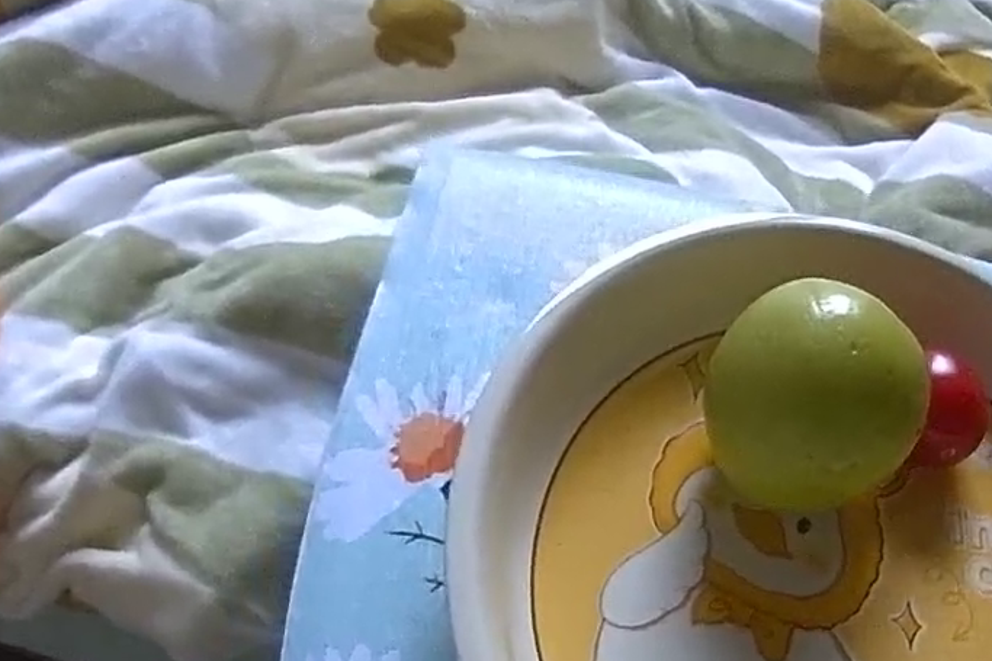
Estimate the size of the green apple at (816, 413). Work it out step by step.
Actual size ≈ 5.3 cm
Edges: (816, 278), (816, 510)
Size in pixels = 510 - 278 = 232 px
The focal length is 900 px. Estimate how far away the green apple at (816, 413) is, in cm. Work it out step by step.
Depth = focal length * actual size / size in pixels = 900 * 5.3 / 232 = 20.6 cm
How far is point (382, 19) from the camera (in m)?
0.558
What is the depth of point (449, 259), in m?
0.261
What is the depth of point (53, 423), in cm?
41.3
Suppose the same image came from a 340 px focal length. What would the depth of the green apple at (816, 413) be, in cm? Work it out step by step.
Depth = focal length * actual size / size in pixels = 340 * 5.3 / 232 = 7.8 cm
